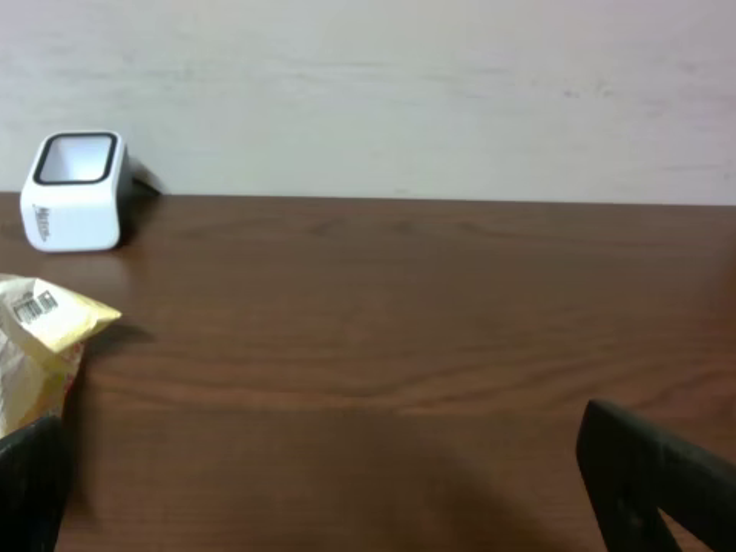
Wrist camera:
With respect to the fingers, the small barcode near (x=34, y=307) is located on the left.
Looking down the gripper's axis, the fingertips are behind the small barcode near (x=34, y=307) by 21 centimetres.
The gap between the jaw tips and the crinkled packet near (x=3, y=359) is about 22 centimetres.
